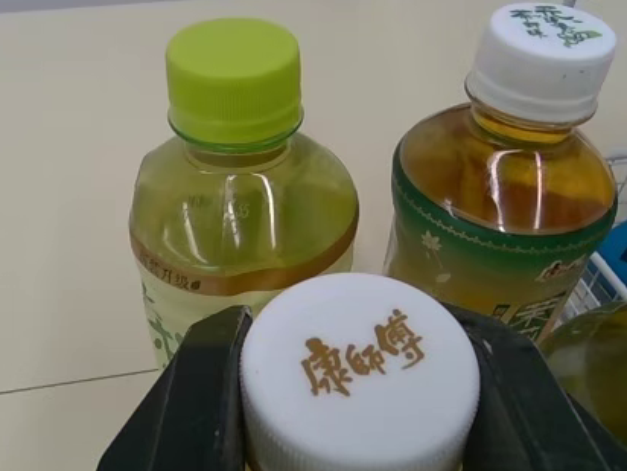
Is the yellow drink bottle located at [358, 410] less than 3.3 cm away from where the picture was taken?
no
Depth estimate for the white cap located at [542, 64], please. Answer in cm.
Close to 13.4 cm.
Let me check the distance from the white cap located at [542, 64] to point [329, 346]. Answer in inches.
It comes to 3.5 in.
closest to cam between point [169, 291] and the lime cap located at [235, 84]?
Should be the lime cap located at [235, 84].
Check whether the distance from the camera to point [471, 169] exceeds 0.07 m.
yes
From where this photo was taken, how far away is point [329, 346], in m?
0.077 m from the camera.
